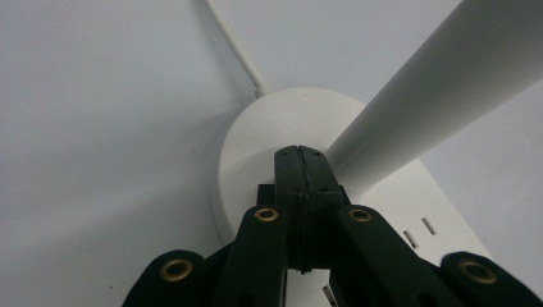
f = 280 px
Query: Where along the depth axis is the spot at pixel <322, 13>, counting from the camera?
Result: 22.2 centimetres.
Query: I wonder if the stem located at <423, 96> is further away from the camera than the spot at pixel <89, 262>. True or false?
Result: False.
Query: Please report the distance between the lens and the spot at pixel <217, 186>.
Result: 10.9 centimetres.
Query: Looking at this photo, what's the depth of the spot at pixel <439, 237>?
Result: 12.0 centimetres.
